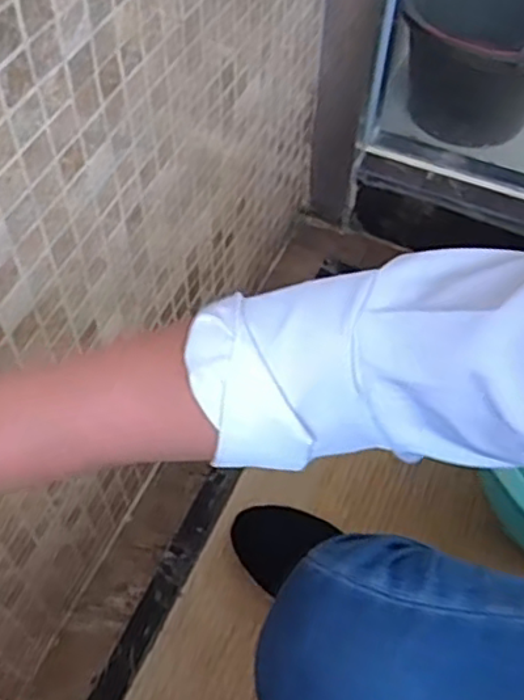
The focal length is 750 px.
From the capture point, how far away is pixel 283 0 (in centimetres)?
72.0

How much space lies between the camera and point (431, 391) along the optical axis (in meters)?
0.337

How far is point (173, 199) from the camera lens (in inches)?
25.85

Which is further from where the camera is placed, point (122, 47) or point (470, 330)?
point (122, 47)

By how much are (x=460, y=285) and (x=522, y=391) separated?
0.196 ft

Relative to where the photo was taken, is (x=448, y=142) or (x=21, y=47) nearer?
(x=21, y=47)

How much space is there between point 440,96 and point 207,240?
57.8cm

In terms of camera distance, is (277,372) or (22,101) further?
(22,101)

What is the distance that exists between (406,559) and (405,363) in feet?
0.356

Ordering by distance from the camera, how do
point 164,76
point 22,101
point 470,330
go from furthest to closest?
point 164,76, point 22,101, point 470,330

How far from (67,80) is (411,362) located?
0.267 metres

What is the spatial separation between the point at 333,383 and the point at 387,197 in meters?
0.722

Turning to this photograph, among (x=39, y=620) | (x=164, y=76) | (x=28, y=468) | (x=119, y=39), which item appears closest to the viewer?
(x=28, y=468)

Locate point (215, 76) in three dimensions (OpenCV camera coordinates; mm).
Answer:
(-41, -241, 642)

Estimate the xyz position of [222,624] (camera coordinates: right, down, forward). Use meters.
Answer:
(-0.041, 0.272, 0.787)

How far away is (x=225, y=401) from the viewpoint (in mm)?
362

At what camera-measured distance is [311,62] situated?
885mm

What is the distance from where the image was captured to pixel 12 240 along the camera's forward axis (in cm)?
44.8

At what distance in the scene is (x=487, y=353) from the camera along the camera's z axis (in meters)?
0.311

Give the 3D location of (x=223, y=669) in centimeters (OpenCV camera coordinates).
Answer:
(-3.9, 30.8, 77.0)

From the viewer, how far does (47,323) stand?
53.0 centimetres

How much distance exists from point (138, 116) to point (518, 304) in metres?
0.343

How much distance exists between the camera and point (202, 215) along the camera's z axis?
0.737 metres
